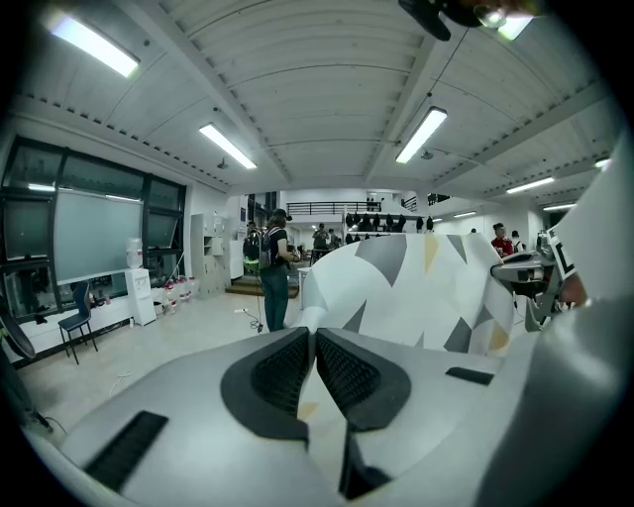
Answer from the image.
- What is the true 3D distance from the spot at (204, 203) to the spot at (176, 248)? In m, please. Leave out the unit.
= 1.3
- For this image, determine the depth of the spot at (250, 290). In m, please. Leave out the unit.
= 3.3
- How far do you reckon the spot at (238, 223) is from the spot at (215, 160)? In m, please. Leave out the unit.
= 2.4
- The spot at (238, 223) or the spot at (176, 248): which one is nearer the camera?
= spot at (176, 248)
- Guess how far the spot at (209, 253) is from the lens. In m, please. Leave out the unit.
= 2.9
